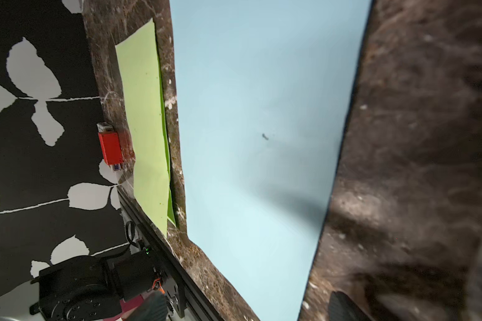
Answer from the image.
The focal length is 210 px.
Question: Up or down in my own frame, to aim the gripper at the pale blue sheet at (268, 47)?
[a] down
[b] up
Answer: [b]

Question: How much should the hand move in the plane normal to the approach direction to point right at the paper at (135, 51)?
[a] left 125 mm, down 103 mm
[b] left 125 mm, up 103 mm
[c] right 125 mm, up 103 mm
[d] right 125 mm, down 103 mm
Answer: [b]

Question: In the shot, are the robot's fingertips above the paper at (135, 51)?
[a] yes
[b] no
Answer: [b]

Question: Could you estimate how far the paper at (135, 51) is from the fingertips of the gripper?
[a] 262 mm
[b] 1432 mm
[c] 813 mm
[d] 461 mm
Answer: [a]

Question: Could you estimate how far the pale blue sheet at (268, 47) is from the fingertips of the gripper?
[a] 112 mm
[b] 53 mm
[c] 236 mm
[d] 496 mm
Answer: [a]

